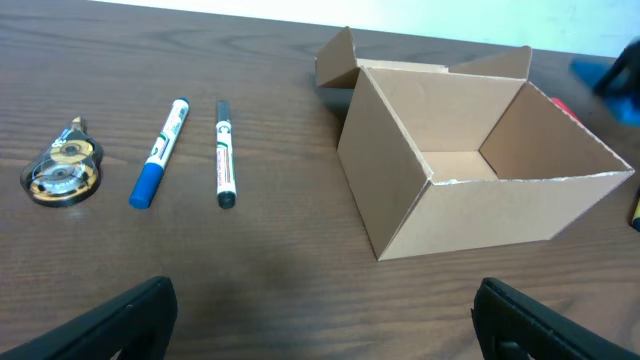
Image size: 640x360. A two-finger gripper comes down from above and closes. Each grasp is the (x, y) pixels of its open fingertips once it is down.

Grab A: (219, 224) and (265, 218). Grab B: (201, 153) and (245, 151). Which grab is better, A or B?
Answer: B

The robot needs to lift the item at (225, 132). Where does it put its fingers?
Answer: [[205, 151], [242, 150]]

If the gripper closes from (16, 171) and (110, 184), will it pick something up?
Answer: Yes

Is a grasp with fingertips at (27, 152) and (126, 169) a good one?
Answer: Yes

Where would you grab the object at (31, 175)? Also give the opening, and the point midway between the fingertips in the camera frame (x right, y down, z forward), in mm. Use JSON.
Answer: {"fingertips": [[27, 159], [115, 167]], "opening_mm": 66, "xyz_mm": [-208, -14, 268]}

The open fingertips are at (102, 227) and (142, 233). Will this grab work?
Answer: No

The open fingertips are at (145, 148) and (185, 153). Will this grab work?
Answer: Yes

